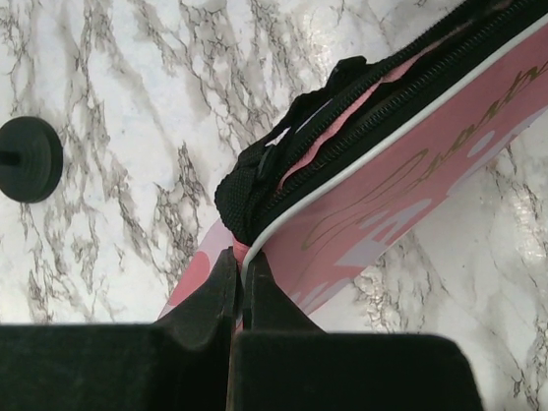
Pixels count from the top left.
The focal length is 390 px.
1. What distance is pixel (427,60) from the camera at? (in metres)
Somewhere near 0.112 metres.
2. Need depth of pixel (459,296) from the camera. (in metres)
That's 0.336 metres.
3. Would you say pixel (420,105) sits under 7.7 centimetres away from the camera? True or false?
false
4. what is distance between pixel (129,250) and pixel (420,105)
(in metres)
0.396 metres or so.
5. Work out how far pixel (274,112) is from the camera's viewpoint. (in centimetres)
Roughly 38.3 centimetres from the viewpoint.
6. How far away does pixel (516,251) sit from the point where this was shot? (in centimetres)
Roughly 32.2 centimetres from the viewpoint.
